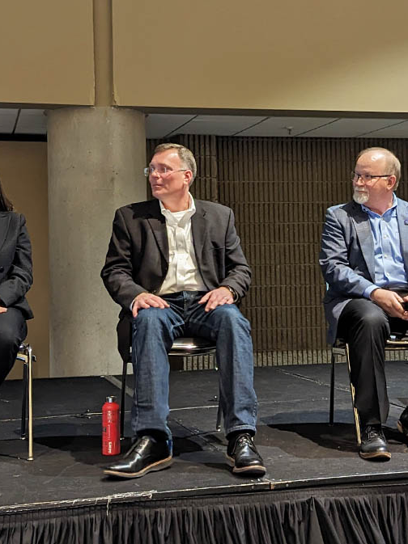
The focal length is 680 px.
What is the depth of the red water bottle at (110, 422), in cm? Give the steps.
Endpoints: (111, 396), (111, 456)
Real size ≈ 23.0 cm
Size in the image = 456 - 396 = 60 px
Depth = focal length · real size / size in the image = 680 · 23.0 / 60 = 260.7 cm
